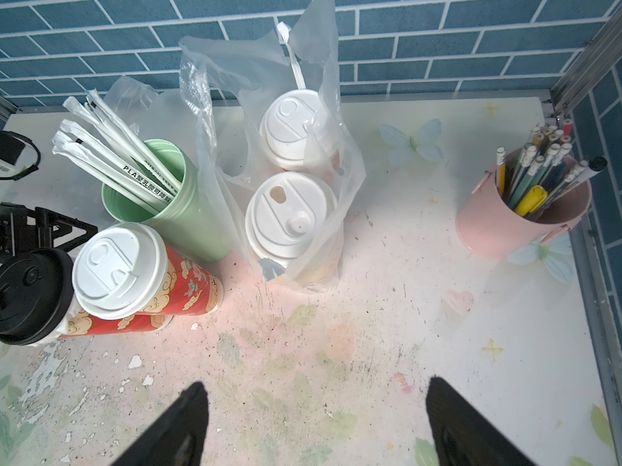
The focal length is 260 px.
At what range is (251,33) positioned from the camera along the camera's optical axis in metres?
0.449

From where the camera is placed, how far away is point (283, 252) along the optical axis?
23.0 cm

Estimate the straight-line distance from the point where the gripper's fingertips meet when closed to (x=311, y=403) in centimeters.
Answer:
30.1

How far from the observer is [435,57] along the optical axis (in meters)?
0.453

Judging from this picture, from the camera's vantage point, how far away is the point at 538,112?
451 millimetres

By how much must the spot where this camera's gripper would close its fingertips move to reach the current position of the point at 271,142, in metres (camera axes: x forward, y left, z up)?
(0.172, 0.040, 0.138)

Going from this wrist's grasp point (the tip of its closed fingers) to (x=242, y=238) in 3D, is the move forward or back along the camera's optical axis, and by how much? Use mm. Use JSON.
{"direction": "forward", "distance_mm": 146}

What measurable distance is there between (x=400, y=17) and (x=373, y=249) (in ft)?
1.076

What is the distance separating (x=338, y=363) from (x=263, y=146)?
0.924 feet

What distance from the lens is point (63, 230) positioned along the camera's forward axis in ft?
1.085

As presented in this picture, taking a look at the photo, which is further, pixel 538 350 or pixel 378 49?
pixel 378 49

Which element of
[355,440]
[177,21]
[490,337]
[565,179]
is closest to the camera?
[565,179]

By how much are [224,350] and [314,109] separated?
330mm

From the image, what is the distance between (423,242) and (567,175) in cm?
19.0

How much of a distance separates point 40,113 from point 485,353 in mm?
977

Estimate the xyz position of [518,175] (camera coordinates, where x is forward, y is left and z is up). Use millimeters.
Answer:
(258, -203, 52)

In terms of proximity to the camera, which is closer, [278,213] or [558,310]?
[278,213]

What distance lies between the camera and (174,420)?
0.237ft

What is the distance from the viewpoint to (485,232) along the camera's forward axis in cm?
34.1

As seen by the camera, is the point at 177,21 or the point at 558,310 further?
the point at 177,21

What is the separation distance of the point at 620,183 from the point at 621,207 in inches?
1.27

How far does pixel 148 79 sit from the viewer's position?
1.812ft

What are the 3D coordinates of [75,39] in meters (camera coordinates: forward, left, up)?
(0.485, 0.427, 0.327)

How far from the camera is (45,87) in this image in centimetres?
59.6

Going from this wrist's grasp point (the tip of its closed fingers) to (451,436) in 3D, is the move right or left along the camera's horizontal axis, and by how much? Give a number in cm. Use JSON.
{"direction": "right", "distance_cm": 4.1}

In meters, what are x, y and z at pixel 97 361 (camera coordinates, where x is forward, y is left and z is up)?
(0.401, 0.332, -0.187)

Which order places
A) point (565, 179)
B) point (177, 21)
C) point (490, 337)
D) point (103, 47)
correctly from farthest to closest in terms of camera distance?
point (103, 47) > point (177, 21) > point (490, 337) > point (565, 179)
